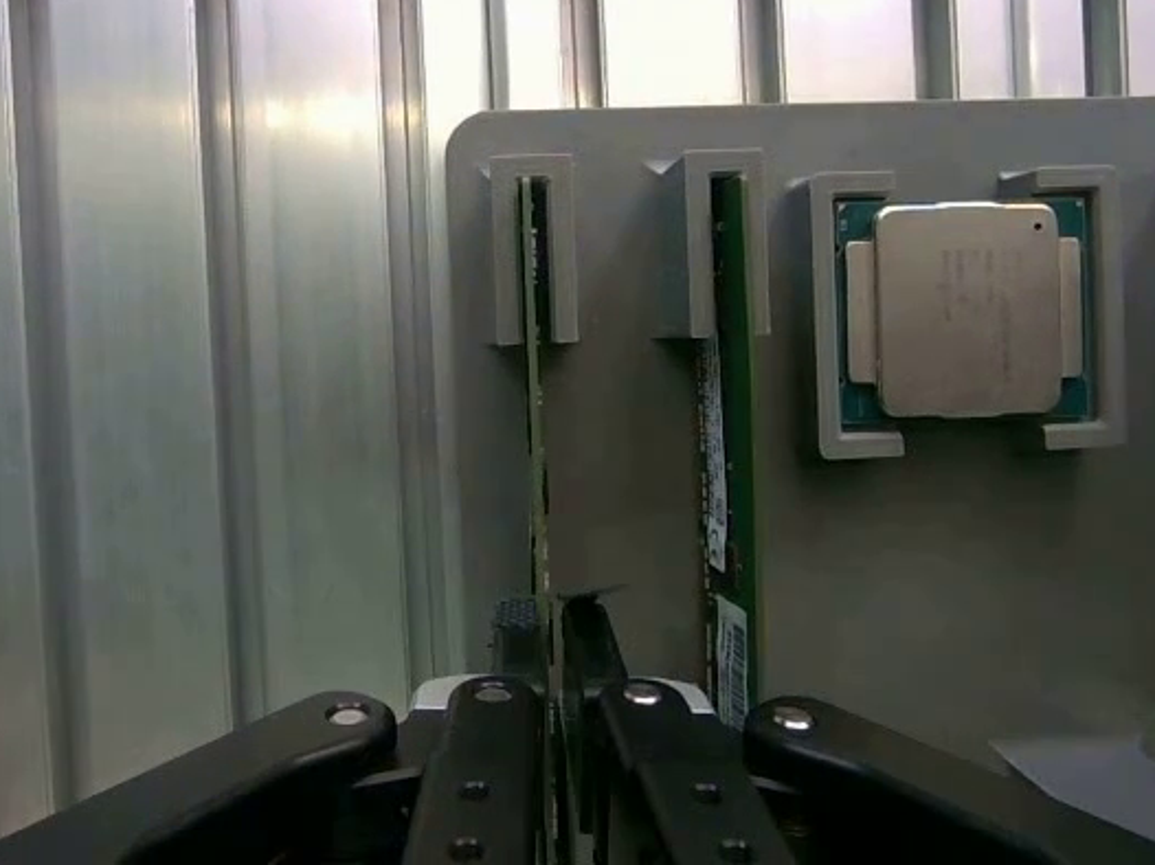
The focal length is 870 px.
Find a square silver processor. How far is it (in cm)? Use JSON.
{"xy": [965, 312], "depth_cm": 17.2}
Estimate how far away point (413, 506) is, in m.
0.191
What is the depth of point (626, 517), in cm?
18.3
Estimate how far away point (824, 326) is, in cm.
17.4
